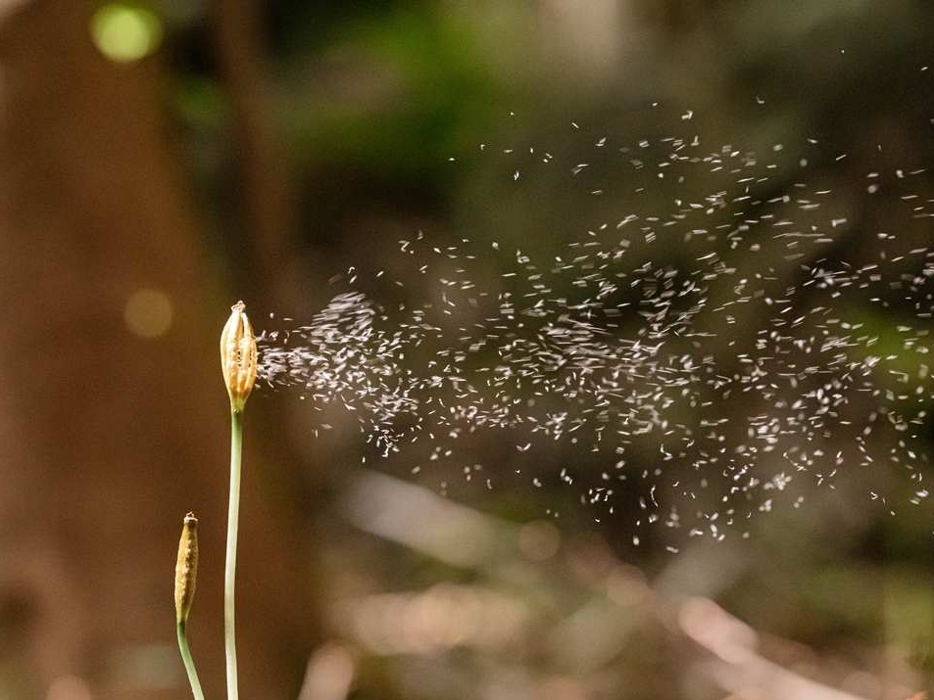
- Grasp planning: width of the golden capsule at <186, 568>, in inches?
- Around 0.1 in across.
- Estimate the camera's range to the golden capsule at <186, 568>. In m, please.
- Depth: 0.173 m.
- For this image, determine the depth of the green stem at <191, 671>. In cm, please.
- 17.2 cm.
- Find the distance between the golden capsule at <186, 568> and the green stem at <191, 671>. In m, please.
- Around 0.013 m.
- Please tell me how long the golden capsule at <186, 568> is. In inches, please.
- close to 0.5 in
